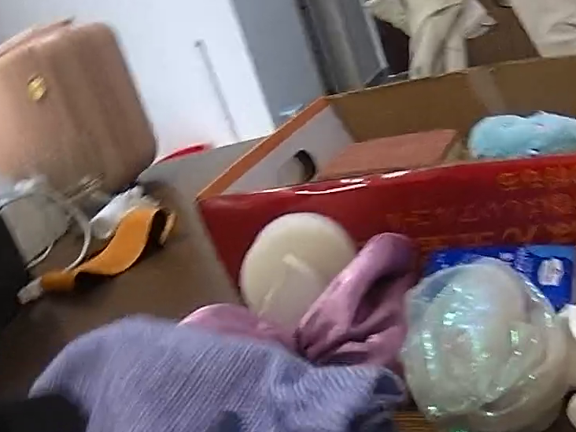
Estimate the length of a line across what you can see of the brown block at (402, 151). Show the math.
Physical span ≈ 10.6 cm
Opposite edges: (325, 163), (458, 144)
Span in pixels = √((458 - 325)² + (163 - 144)²) = 134 px
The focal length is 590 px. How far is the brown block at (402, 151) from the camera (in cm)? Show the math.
Distance = focal length × physical span / span in pixels = 590 × 10.6 / 134 = 46.7 cm
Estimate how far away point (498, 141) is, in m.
0.390
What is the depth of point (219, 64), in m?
2.837
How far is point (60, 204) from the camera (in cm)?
61.9
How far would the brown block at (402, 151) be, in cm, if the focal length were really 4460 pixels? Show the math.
Distance = focal length × physical span / span in pixels = 4460 × 10.6 / 134 = 352.8 cm
